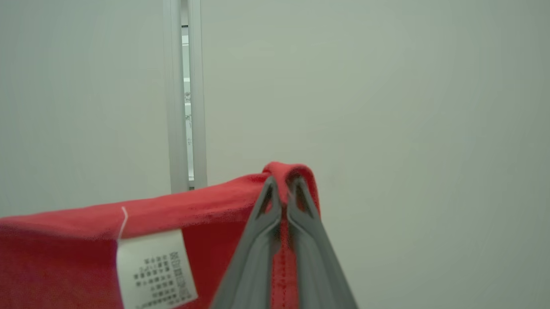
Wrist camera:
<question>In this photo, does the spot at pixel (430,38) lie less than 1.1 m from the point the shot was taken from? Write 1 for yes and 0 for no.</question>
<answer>1</answer>
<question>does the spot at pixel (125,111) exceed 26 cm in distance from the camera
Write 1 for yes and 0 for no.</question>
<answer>1</answer>
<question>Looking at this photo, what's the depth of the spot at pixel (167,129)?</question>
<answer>56.9 cm</answer>
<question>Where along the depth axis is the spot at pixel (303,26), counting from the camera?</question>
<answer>57.7 cm</answer>
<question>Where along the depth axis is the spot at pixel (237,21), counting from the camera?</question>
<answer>57.8 cm</answer>
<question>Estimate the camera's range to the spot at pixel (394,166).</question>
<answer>56.6 cm</answer>
